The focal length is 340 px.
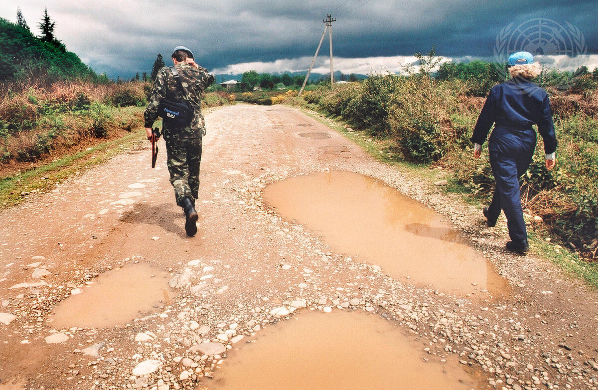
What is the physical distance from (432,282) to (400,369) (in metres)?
1.15

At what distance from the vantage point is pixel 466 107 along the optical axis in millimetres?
7957

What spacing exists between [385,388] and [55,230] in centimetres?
387

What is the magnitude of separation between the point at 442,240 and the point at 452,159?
10.4 feet

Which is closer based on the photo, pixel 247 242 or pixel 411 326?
pixel 411 326

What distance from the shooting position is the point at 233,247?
359cm

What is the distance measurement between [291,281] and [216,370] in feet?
3.52

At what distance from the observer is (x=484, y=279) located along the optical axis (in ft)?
10.3

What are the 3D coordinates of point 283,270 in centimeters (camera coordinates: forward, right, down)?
(317, -14, 71)

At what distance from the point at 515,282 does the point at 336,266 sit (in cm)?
162

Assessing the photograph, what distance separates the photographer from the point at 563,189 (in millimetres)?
4547

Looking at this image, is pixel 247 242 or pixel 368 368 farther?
pixel 247 242

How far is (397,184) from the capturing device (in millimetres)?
6004

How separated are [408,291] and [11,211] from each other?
4962mm

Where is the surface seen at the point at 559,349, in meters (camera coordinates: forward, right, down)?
(2.27, 1.75, 1.03)

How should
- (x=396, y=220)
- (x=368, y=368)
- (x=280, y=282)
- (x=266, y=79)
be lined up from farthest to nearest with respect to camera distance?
1. (x=266, y=79)
2. (x=396, y=220)
3. (x=280, y=282)
4. (x=368, y=368)

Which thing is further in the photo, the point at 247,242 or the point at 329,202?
the point at 329,202

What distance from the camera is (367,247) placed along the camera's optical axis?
3.77 meters

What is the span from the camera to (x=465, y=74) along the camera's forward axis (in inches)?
648

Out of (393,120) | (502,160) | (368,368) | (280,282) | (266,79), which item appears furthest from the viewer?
(266,79)

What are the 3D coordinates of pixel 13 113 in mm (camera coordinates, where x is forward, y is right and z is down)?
(7801, -6557, -1873)

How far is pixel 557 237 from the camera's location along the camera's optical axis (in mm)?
3963

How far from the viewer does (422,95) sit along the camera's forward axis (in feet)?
27.9
